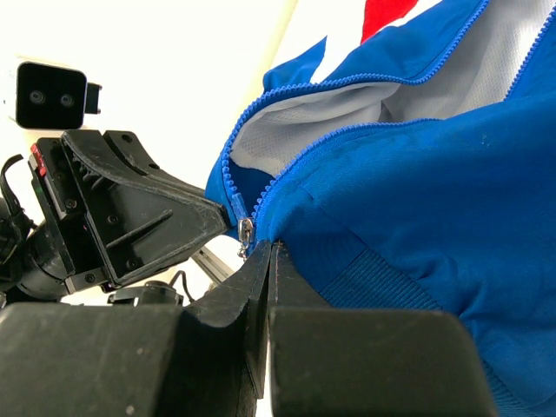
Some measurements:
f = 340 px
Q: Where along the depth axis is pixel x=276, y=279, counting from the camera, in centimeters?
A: 10.0cm
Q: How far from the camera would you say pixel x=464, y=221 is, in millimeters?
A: 174mm
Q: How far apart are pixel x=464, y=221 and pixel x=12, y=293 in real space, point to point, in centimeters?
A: 32.8cm
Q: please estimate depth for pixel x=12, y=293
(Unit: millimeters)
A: 268mm
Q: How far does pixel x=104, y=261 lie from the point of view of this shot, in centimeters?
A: 20.1cm
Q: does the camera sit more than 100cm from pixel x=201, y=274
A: No
